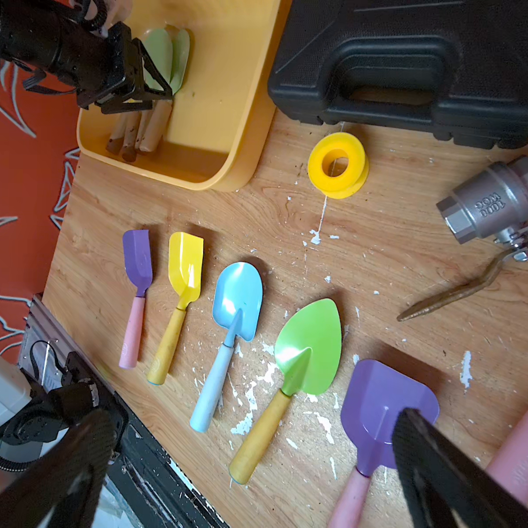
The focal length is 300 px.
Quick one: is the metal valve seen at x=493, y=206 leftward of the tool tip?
No.

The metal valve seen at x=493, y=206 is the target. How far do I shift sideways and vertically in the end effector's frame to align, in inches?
Right: 6.9 in, then up: 0.9 in.

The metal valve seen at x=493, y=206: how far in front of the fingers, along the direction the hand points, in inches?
About 5.9 in.

